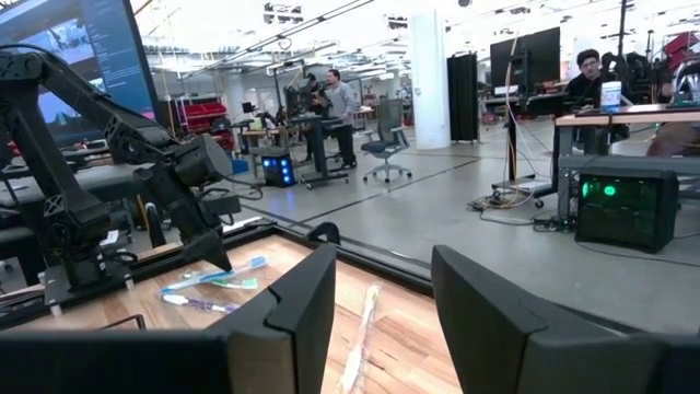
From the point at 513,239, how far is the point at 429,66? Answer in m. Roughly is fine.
Around 3.51 metres.
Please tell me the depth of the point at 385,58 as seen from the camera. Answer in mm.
Around 5945 millimetres.
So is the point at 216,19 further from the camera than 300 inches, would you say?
Nope.
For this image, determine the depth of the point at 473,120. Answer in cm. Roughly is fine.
Around 565 centimetres.
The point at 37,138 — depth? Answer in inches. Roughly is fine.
Around 22 inches.
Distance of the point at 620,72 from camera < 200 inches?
Yep.
